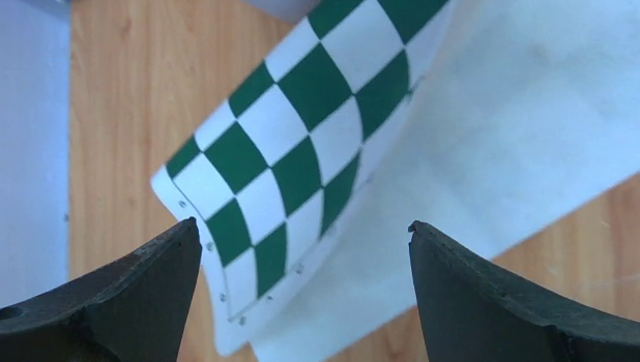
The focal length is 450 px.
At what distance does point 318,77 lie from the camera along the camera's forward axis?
0.841 ft

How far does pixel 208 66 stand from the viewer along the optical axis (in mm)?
326

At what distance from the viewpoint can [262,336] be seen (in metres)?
0.294

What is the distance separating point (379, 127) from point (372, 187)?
0.111ft

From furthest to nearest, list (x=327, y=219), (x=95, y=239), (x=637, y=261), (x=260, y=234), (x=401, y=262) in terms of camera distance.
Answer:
1. (x=95, y=239)
2. (x=260, y=234)
3. (x=327, y=219)
4. (x=401, y=262)
5. (x=637, y=261)

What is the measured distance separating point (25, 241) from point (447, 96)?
39.2 centimetres

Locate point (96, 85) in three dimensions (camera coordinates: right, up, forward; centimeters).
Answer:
(-20.3, 8.7, 40.0)

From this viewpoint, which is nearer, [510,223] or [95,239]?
[510,223]

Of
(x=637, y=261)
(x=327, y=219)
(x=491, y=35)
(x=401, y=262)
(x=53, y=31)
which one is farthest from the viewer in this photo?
(x=53, y=31)

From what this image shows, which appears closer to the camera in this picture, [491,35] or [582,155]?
[582,155]

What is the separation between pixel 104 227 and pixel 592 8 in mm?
383

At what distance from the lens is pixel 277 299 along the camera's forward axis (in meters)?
0.285

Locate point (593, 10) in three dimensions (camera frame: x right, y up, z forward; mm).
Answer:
(121, 75, 199)

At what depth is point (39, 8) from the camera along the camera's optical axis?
42.0 centimetres

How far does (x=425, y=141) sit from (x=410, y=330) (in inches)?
4.01

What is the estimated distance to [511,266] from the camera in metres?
0.216

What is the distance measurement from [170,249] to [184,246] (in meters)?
0.013

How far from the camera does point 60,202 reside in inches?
16.90

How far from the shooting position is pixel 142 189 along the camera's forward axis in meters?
0.362

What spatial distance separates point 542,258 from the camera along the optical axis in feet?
0.687

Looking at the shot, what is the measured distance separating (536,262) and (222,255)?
195mm

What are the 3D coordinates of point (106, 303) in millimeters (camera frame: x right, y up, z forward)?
(-38, -22, 79)

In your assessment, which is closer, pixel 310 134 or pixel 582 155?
pixel 582 155
